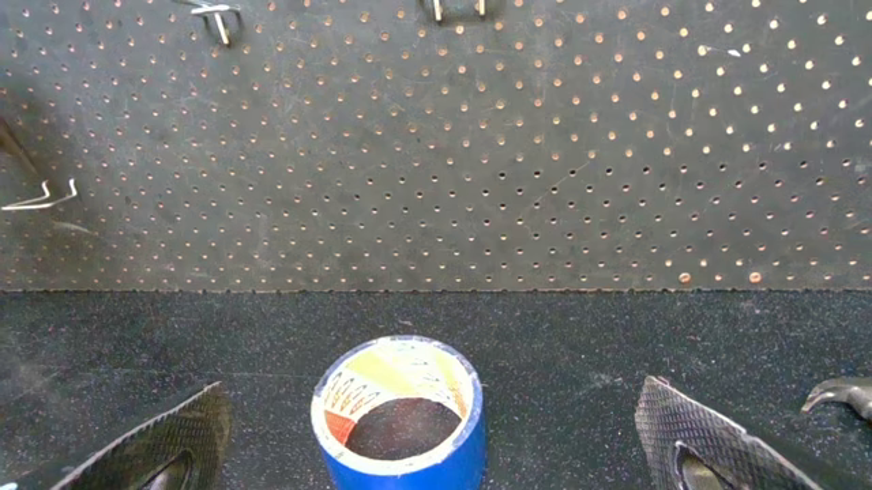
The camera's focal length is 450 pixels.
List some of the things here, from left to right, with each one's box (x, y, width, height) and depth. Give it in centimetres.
metal pegboard hook: [0, 178, 78, 33]; 40.7 cm
blue tape roll: [311, 336, 174, 154]; 27.3 cm

